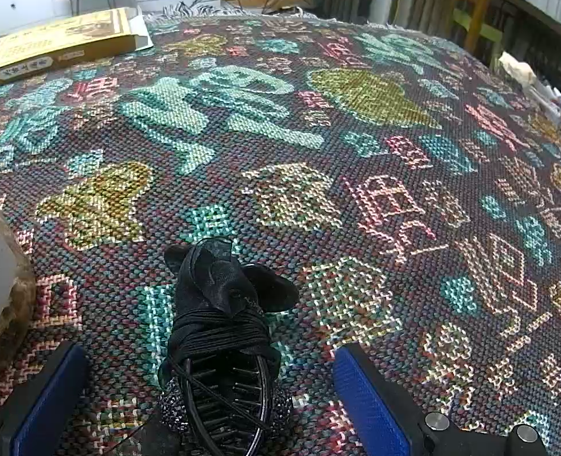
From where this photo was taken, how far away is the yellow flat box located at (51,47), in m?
0.247 m
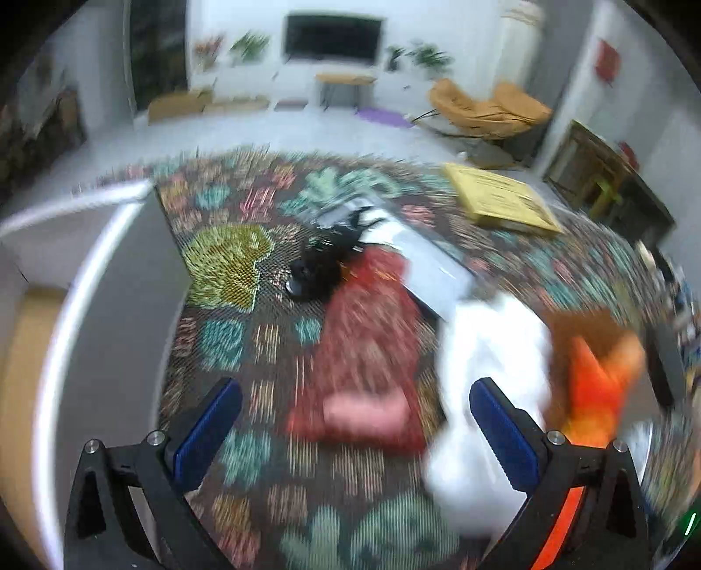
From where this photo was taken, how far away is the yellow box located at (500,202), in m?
0.315 m
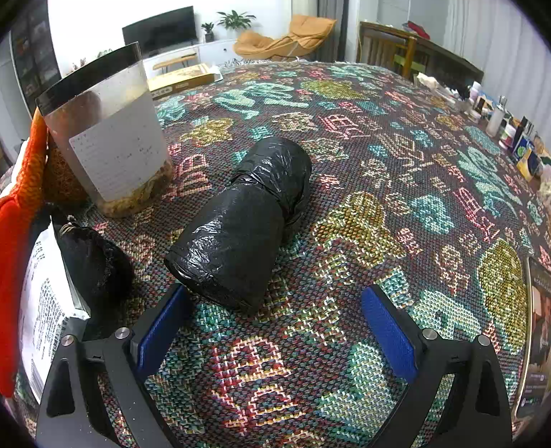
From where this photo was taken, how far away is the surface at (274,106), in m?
0.252 m
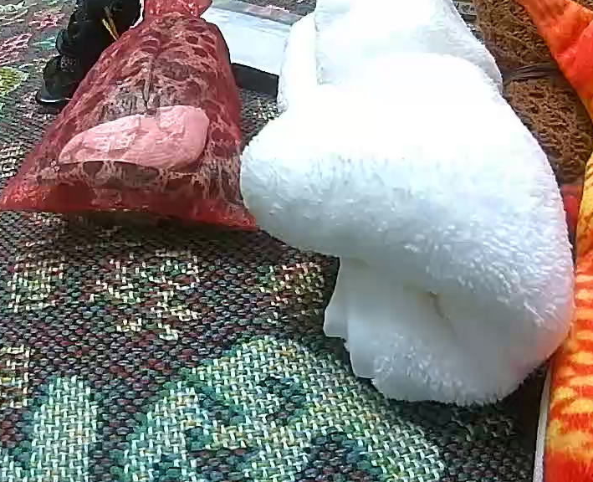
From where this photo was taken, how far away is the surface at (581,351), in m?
0.102 m
